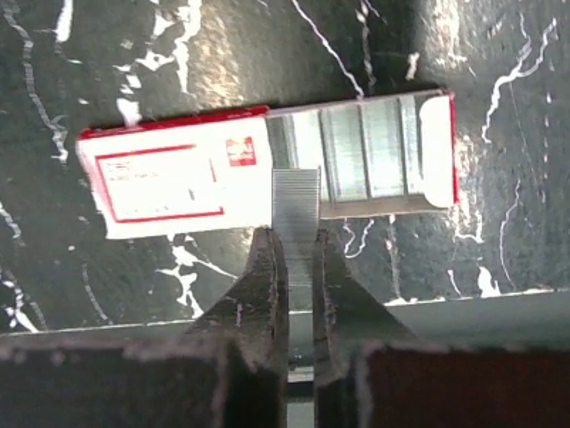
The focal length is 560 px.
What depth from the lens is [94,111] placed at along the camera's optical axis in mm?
200

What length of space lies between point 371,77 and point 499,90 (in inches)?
1.64

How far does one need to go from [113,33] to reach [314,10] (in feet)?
0.226

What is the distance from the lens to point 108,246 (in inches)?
8.85

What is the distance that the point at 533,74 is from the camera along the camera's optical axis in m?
0.171

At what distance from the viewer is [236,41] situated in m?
0.181

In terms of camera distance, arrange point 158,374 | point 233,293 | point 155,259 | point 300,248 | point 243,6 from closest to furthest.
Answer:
point 158,374
point 233,293
point 300,248
point 243,6
point 155,259

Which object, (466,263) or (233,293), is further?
(466,263)

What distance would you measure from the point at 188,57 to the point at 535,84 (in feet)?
0.375

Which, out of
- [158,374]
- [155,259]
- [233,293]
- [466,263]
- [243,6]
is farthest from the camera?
[155,259]

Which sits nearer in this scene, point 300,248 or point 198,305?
point 300,248

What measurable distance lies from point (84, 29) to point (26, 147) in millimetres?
53

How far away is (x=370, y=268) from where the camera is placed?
21.0cm

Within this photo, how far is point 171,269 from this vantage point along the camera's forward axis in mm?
225

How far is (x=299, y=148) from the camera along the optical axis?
0.611 feet

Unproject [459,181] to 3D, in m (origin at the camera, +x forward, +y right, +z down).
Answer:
(0.190, 0.061, -0.011)

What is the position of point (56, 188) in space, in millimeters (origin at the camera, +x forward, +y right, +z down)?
(217, -88, -10)

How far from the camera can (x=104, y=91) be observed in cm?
19.6

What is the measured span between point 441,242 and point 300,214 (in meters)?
0.073

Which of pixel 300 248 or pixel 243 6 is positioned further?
pixel 243 6

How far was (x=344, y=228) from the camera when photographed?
20.5cm

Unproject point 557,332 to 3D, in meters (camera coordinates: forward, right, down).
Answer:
(0.211, 0.105, 0.045)

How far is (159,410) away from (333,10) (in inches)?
6.31
